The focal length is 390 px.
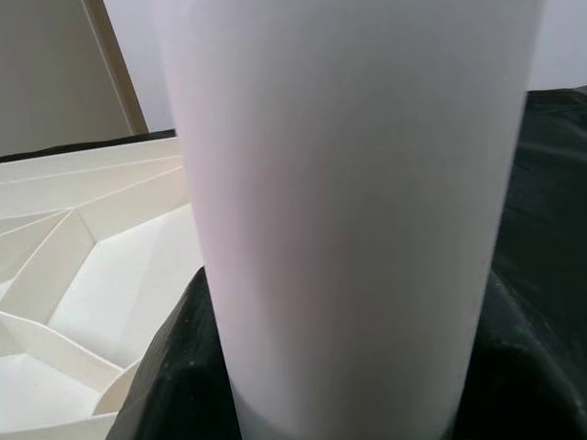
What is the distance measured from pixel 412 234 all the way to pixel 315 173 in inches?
0.61

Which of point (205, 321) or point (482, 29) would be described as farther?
point (205, 321)

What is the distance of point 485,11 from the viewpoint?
0.041m

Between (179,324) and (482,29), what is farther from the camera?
(179,324)

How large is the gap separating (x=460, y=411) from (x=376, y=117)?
0.161 feet

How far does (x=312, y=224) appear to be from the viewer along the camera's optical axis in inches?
1.97

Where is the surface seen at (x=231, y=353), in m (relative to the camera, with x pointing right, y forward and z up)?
(-0.009, 0.058, -0.020)

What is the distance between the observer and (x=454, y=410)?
6.1 centimetres

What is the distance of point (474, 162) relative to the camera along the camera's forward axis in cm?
4.9

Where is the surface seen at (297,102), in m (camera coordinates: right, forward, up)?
(0.000, 0.044, 0.013)

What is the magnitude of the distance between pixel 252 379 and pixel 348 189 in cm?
3.2

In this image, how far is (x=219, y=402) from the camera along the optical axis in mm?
61

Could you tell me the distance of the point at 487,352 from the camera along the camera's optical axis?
59 mm

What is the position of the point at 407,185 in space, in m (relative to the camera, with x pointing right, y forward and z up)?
(0.014, 0.048, 0.004)

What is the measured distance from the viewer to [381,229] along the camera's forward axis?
50 millimetres

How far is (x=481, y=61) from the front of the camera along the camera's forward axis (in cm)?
4.4

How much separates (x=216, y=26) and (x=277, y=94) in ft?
0.033

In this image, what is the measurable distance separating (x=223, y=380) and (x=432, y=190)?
0.042m

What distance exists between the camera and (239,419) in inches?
2.50
